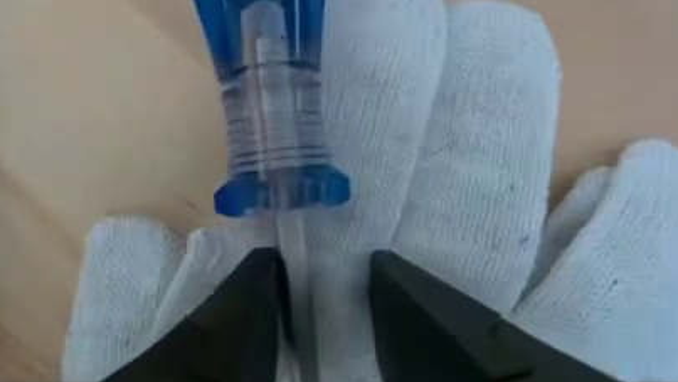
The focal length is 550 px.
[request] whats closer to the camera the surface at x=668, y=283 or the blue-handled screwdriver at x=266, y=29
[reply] the blue-handled screwdriver at x=266, y=29
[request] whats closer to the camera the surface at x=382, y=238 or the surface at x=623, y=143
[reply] the surface at x=382, y=238
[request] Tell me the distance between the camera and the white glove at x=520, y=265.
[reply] around 10.8 cm
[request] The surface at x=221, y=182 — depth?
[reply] around 11.6 cm
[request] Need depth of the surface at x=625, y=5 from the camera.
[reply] around 13.0 cm
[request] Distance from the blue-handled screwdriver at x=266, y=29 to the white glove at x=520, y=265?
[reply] around 6.5 cm
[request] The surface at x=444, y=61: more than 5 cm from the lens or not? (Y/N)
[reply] Y
